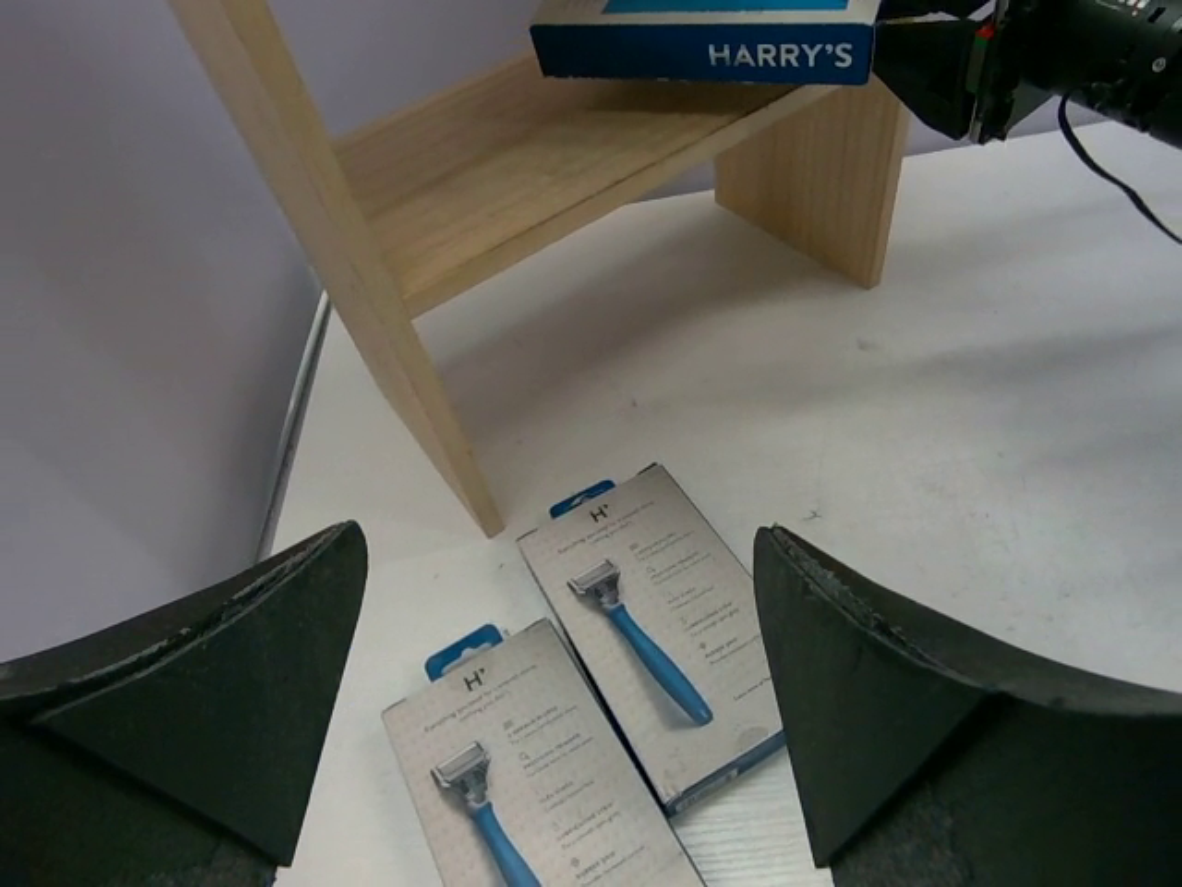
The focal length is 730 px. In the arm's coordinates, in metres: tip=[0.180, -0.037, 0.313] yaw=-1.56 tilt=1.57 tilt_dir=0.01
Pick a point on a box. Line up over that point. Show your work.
Box: at (687, 592)
Where the gripper would land: (671, 832)
Offset right in the picture ≈ 0.017 m
Offset up in the picture ≈ 0.130 m
Picture right, in the arm's axes = (cos(yaw), sin(yaw)) = (cos(-1.56), sin(-1.56)) = (0.011, -1.000)
Picture up, in the arm's axes = (-sin(yaw), cos(yaw)) = (1.000, 0.011)
Move = offset right × picture right + offset up × picture up = 0.017 × (0.011, -1.000) + 0.130 × (1.000, 0.011) = (0.130, -0.016) m
New position = tip + move = (0.180, -0.037) + (0.130, -0.016) = (0.310, -0.053) m
Length of the move = √(0.130² + (-0.016)²) = 0.131 m
Lined up before the move (within 0.02 m)? 0.131 ≥ 0.02, so no
